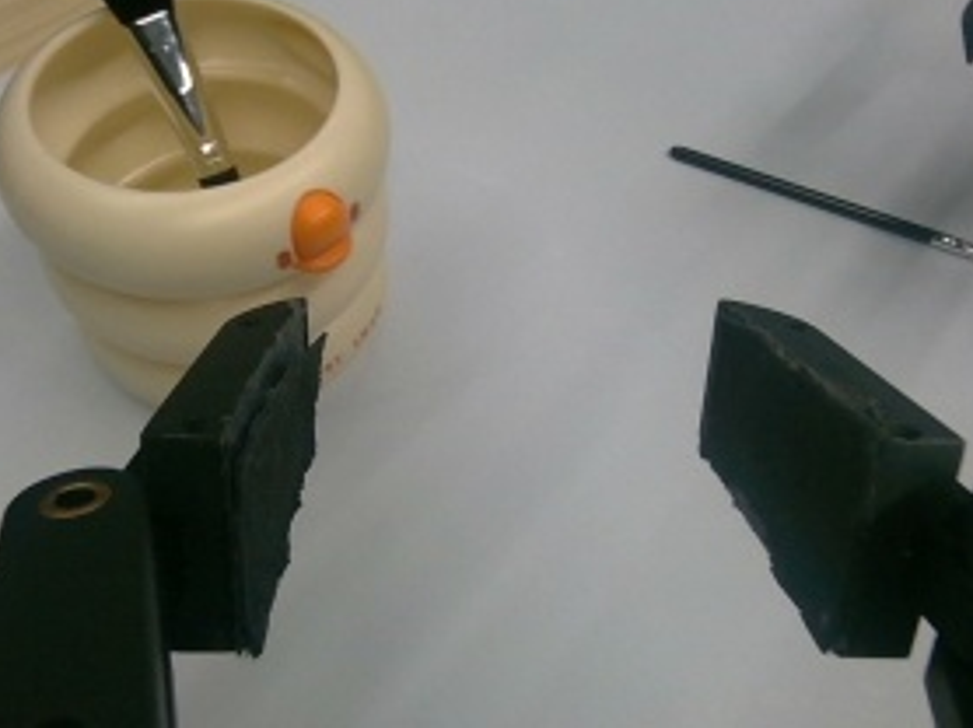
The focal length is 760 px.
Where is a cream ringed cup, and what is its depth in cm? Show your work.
Pixel: (138, 222)
Endpoints: (23, 228), (386, 151)
Size in the image = sqrt((386 - 23)^2 + (228 - 151)^2) = 371 px
Physical size: about 9.1 cm
Depth = focal length * physical size / size in the image = 760 * 9.1 / 371 = 18.6 cm
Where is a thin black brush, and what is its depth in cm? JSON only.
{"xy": [862, 211], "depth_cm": 32.2}
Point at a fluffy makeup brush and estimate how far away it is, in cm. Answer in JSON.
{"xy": [145, 19], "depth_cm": 20.5}
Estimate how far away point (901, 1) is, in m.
0.42
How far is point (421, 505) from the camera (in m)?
0.24
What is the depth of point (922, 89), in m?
0.38
